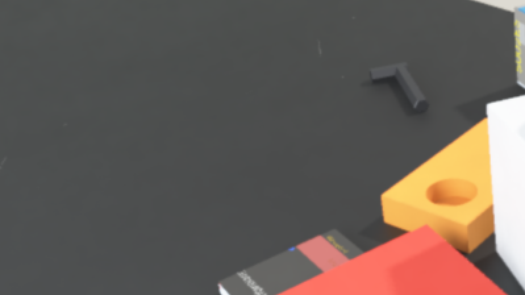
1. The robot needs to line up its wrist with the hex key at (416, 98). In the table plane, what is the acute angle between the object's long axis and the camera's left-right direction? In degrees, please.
84
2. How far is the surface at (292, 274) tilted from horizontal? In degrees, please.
0
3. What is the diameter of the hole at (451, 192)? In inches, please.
0.9
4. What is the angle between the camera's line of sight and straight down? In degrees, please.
63
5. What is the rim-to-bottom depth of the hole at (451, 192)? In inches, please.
0.4
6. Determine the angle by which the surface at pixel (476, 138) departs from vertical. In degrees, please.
90
